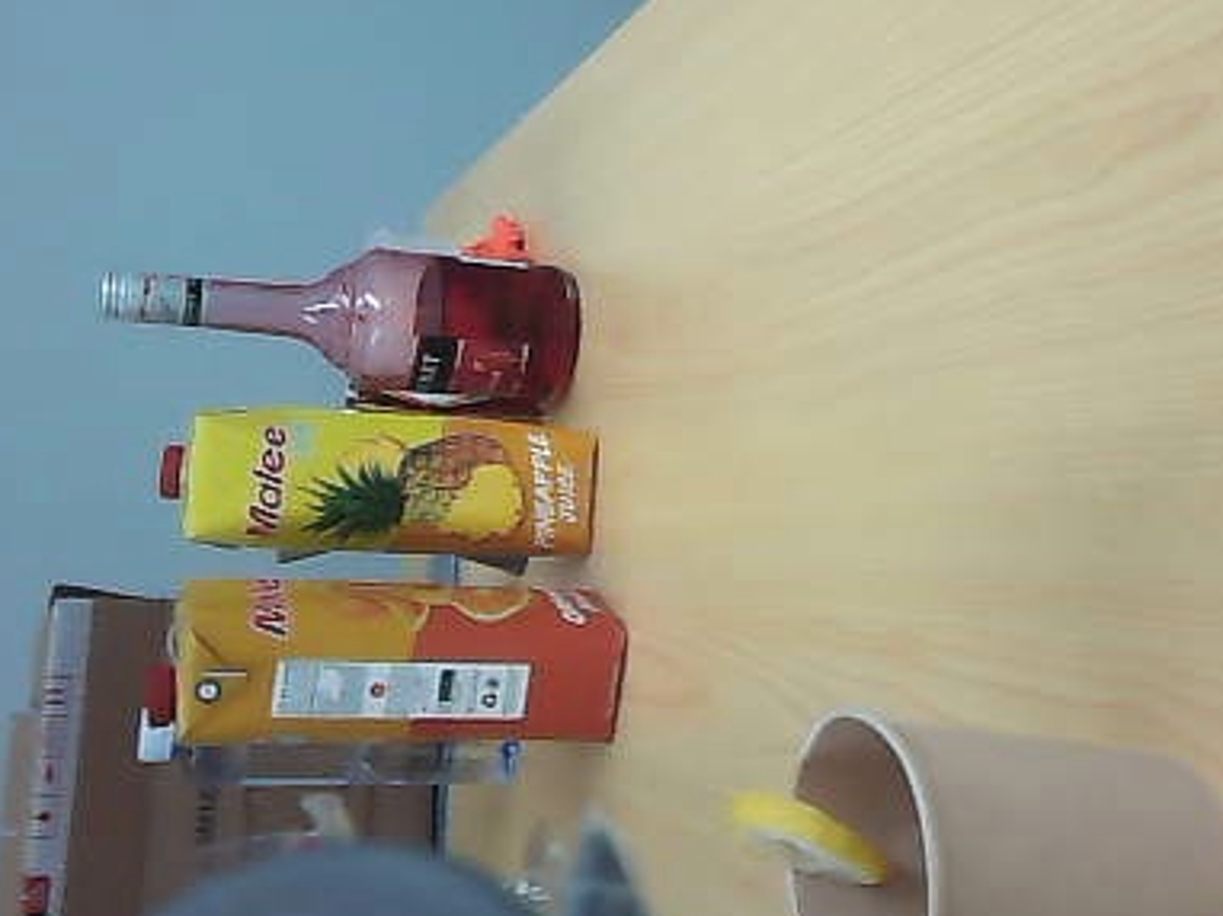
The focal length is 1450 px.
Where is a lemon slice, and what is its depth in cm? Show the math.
Position in the image: (818, 843)
Edges: (737, 799), (881, 881)
Apparent size = sqrt((881 - 737)**2 + (881 - 799)**2) = 166 px
True size ~ 4.1 cm
Distance = focal length * true size / apparent size = 1450 * 4.1 / 166 = 35.8 cm
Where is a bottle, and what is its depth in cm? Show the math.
Position in the image: (440, 331)
Edges: (105, 303), (577, 342)
Apparent size = sqrt((577 - 105)**2 + (342 - 303)**2) = 474 px
True size ~ 28.3 cm
Distance = focal length * true size / apparent size = 1450 * 28.3 / 474 = 86.6 cm
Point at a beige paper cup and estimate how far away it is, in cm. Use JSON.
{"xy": [1061, 866], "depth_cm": 34.1}
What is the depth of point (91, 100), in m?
1.666
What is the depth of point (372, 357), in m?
0.883
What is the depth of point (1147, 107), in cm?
42.0
